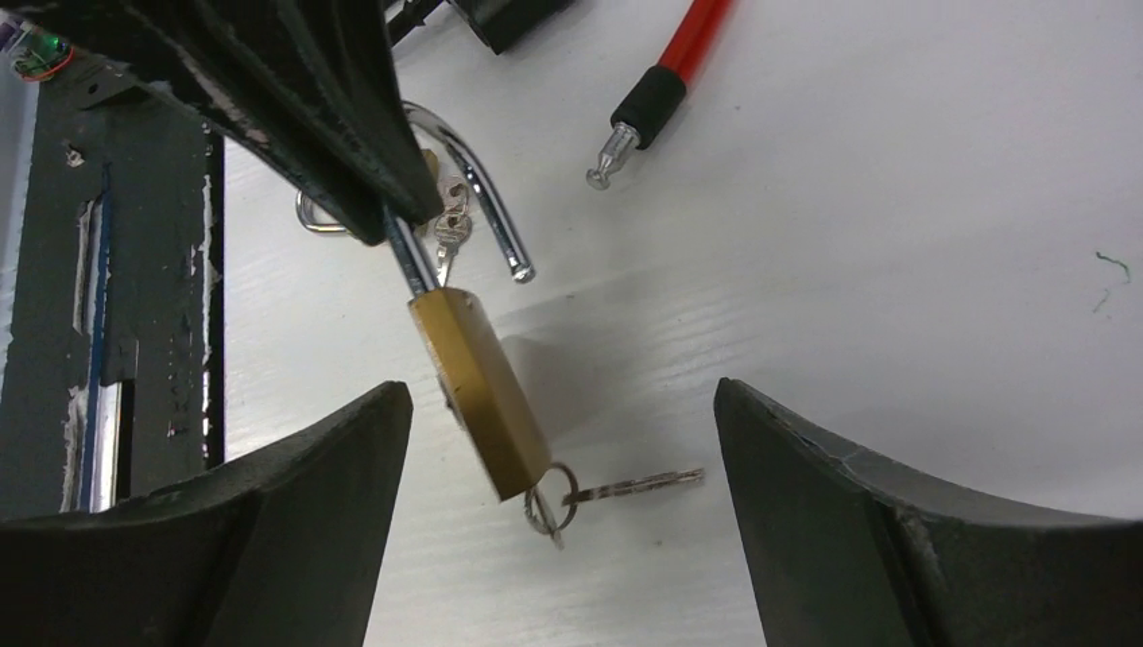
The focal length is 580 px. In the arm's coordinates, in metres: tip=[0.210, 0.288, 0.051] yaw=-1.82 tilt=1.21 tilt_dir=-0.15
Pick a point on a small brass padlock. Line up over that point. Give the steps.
Small brass padlock: at (480, 398)
Where the gripper would land: (600, 417)
Offset right in the image ≈ -0.012 m
Offset up in the image ≈ -0.006 m, ignoring height (the point only appears above the landing spot because of the viewpoint)
Image right, in the arm's axes = (cos(yaw), sin(yaw)) = (cos(-1.82), sin(-1.82)) = (-0.247, -0.969)
Image up, in the arm's axes = (-sin(yaw), cos(yaw)) = (0.969, -0.247)
Move = offset right * image right + offset up * image up = -0.012 * (-0.247, -0.969) + (-0.006) * (0.969, -0.247) = (-0.003, 0.013) m
Target = tip + move = (0.210, 0.288) + (-0.003, 0.013) = (0.207, 0.301) m
Distance to move = sqrt((-0.003)^2 + 0.013^2) = 0.013 m
Lined up before the move (within 0.02 m)? 0.013 < 0.02, so yes
